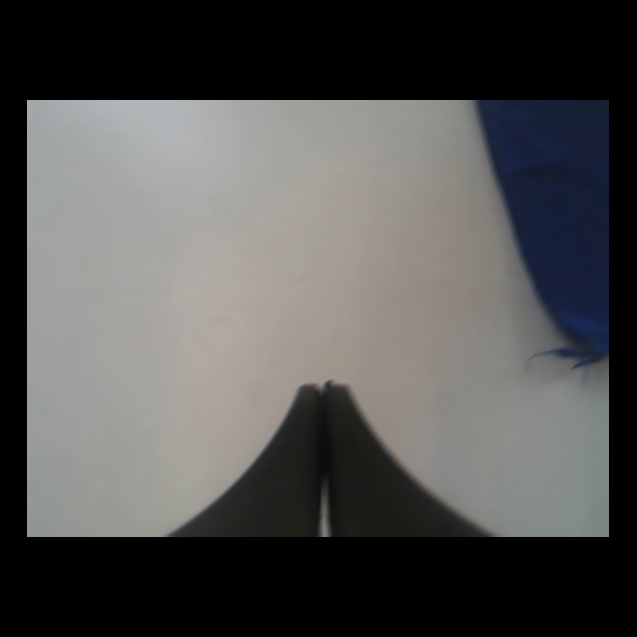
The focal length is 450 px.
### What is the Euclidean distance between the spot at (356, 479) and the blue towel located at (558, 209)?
0.281m

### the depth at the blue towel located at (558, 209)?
0.294m

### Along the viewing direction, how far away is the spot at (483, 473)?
0.267m

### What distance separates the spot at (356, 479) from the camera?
0.074m

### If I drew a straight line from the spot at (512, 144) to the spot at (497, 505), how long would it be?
0.229m

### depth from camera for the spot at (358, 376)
0.285m

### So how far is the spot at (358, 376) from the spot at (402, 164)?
0.149m

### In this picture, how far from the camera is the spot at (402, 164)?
0.314m

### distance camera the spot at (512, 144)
0.306m

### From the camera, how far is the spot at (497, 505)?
0.262m

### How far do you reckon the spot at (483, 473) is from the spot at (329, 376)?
0.106m

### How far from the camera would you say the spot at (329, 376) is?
0.287m

